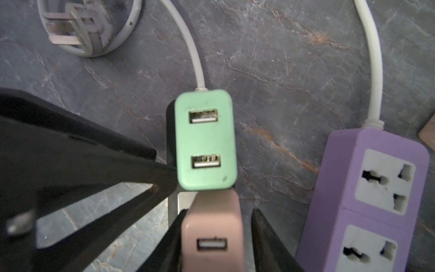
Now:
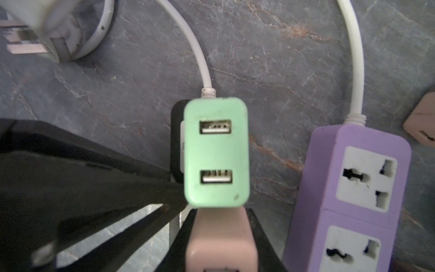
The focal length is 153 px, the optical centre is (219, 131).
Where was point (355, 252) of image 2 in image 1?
[372, 252]
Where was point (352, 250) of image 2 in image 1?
[369, 250]
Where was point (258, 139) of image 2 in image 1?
[276, 139]
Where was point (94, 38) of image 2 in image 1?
[123, 33]
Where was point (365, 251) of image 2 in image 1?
[381, 252]
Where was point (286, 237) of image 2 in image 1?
[300, 236]
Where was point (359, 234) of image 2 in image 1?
[376, 234]
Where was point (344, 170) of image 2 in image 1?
[364, 171]
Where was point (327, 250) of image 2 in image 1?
[344, 249]
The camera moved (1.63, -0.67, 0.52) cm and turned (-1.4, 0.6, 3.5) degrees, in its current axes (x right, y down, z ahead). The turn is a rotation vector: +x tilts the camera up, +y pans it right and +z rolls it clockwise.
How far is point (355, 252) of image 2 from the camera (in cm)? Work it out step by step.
In image 1: (372, 252)
Lens distortion: small, but non-square pixels can throw off triangulation
Depth ≈ 9.8 cm
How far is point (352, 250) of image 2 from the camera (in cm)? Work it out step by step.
In image 1: (369, 250)
Lens distortion: small, but non-square pixels can throw off triangulation
Depth ≈ 9.8 cm
